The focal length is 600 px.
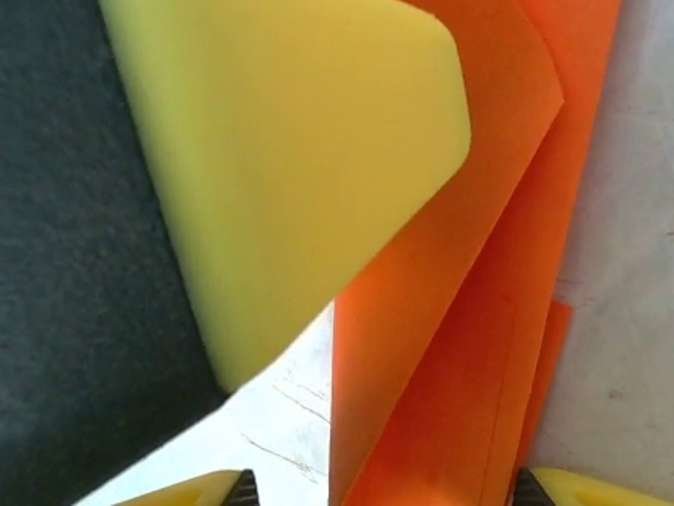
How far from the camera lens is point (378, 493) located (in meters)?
0.114

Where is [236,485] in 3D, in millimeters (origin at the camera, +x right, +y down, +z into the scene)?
(-14, 33, 86)

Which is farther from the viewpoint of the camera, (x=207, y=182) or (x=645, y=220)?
(x=645, y=220)

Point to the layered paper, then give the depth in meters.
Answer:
(492, 286), 0.091 meters

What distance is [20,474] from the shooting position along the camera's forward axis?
0.137 ft

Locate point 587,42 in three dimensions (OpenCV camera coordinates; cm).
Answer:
(3.3, -2.8, 7.8)

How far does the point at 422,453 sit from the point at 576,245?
47 mm

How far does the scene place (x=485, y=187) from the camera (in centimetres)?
8.8

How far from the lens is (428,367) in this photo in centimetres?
10.2

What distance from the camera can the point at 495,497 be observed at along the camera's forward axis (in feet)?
0.313

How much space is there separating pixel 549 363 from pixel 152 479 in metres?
0.154

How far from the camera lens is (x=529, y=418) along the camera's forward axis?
92 millimetres

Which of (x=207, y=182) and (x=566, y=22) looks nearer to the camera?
(x=207, y=182)

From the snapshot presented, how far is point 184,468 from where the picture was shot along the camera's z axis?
17.9 centimetres

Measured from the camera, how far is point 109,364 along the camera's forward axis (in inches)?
1.68

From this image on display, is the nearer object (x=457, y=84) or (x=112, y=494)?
(x=457, y=84)

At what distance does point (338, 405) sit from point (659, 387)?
0.061 meters

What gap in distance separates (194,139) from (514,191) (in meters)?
0.058
